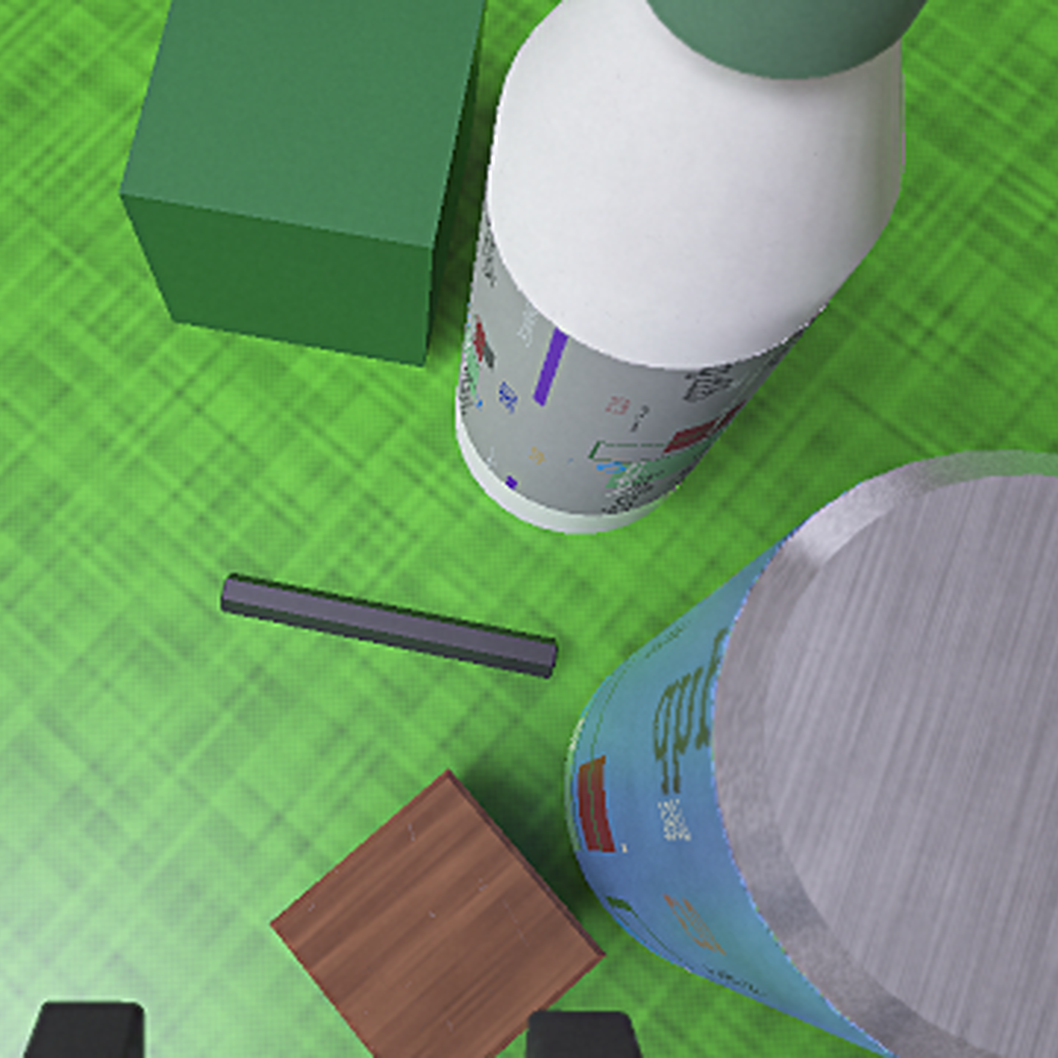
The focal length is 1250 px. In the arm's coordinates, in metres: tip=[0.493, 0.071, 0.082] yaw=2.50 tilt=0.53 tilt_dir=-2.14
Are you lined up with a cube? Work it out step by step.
Cube: pixel (436, 933)
Going straight down, the gripper lands at: (358, 957)
Error right in the image ~ 0.012 m
Error up in the image ~ 0.004 m
Image right, in the arm's axes = (cos(yaw), sin(yaw)) = (cos(2.50), sin(2.50)) = (-0.801, 0.598)
Image up, in the arm's axes = (-sin(yaw), cos(yaw)) = (-0.598, -0.801)
Move = error right * image right + error up * image up = 0.012 * (-0.801, 0.598) + 0.004 * (-0.598, -0.801) = (-0.012, 0.004) m
Target = tip + move = (0.493, 0.071) + (-0.012, 0.004) = (0.481, 0.075) m
Length of the move = sqrt((-0.012)**2 + 0.004**2) = 0.013 m
Lined up (within 0.02 m)? 0.013 < 0.02, so yes
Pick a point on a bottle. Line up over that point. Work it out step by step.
Bottle: pixel (665, 233)
Going straight down, the gripper lands at: (358, 957)
Error right in the image ~ 0.035 m
Error up in the image ~ 0.086 m
Image right, in the arm's axes = (cos(yaw), sin(yaw)) = (cos(2.50), sin(2.50)) = (-0.801, 0.598)
Image up, in the arm's axes = (-sin(yaw), cos(yaw)) = (-0.598, -0.801)
Move = error right * image right + error up * image up = 0.035 * (-0.801, 0.598) + 0.086 * (-0.598, -0.801) = (-0.079, -0.048) m
Target = tip + move = (0.493, 0.071) + (-0.079, -0.048) = (0.414, 0.023) m
Length of the move = sqrt((-0.079)**2 + (-0.048)**2) = 0.092 m
Lined up already (within 0.02 m)? 0.092 >= 0.02, so no
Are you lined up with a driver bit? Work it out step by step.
Driver bit: pixel (389, 624)
Going straight down, the gripper lands at: (358, 957)
Error right in the image ~ 0.004 m
Error up in the image ~ 0.059 m
Image right, in the arm's axes = (cos(yaw), sin(yaw)) = (cos(2.50), sin(2.50)) = (-0.801, 0.598)
Image up, in the arm's axes = (-sin(yaw), cos(yaw)) = (-0.598, -0.801)
Move = error right * image right + error up * image up = 0.004 * (-0.801, 0.598) + 0.059 * (-0.598, -0.801) = (-0.038, -0.045) m
Target = tip + move = (0.493, 0.071) + (-0.038, -0.045) = (0.455, 0.026) m
Length of the move = sqrt((-0.038)**2 + (-0.045)**2) = 0.059 m
Lined up (within 0.02 m)? 0.059 >= 0.02, so no
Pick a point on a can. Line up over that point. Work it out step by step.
Can: pixel (971, 771)
Going straight down, the gripper lands at: (358, 957)
Error right in the image ~ 0.062 m
Error up in the image ~ 0.026 m
Image right, in the arm's axes = (cos(yaw), sin(yaw)) = (cos(2.50), sin(2.50)) = (-0.801, 0.598)
Image up, in the arm's axes = (-sin(yaw), cos(yaw)) = (-0.598, -0.801)
Move = error right * image right + error up * image up = 0.062 * (-0.801, 0.598) + 0.026 * (-0.598, -0.801) = (-0.065, 0.016) m
Target = tip + move = (0.493, 0.071) + (-0.065, 0.016) = (0.428, 0.087) m
Length of the move = sqrt((-0.065)**2 + 0.016**2) = 0.067 m
Lined up already (within 0.02 m)? 0.067 >= 0.02, so no
